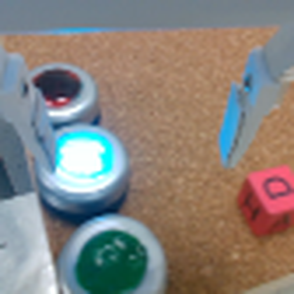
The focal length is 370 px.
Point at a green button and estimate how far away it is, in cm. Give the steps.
Location: (113, 260)
Edge pixels: (61, 253), (162, 253)
Apparent span = 162 - 61 = 101 px
Real span ≈ 6.3 cm
Depth = focal length × real span / apparent span = 370 × 6.3 / 101 = 23.1 cm
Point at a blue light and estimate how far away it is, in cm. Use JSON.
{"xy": [85, 166], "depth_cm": 25.5}
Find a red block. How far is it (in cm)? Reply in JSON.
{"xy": [271, 197], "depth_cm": 26.2}
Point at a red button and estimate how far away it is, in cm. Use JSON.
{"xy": [64, 92], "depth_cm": 29.8}
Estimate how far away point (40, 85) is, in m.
0.299
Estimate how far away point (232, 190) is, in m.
0.303
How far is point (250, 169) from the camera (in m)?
0.316
